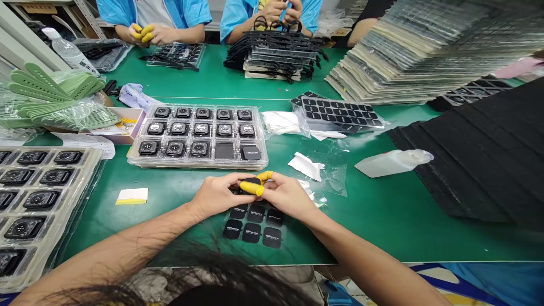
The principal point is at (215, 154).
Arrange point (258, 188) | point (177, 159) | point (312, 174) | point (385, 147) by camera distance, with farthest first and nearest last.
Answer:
1. point (385, 147)
2. point (312, 174)
3. point (177, 159)
4. point (258, 188)

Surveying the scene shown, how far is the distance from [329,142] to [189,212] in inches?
18.13

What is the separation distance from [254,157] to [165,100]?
40.6 cm

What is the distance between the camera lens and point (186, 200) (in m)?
0.299

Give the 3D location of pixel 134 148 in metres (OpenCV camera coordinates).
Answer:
(-0.179, -0.019, 0.298)

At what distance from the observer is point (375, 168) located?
32.8 centimetres

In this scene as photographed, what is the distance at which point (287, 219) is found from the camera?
0.943 ft

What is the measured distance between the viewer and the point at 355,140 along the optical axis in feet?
1.375

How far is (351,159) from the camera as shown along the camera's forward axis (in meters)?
0.375

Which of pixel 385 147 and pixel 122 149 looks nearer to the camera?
pixel 122 149

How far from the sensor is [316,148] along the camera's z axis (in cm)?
39.3

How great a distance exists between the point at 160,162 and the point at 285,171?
302mm

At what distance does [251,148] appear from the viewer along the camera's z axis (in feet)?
1.003

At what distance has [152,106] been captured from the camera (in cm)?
37.1

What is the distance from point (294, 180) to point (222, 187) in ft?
0.437

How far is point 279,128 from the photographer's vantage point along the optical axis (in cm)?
39.1

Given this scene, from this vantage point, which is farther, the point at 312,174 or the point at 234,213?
the point at 312,174

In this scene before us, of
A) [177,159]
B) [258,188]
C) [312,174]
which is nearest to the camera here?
[258,188]

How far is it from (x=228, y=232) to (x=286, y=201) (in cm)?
13.5

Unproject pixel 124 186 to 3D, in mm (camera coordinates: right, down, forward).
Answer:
(-211, 95, 310)

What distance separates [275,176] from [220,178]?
10.7cm

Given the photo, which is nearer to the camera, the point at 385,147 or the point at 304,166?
the point at 304,166

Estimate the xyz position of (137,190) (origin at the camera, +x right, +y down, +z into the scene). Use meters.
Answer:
(-0.178, 0.105, 0.307)
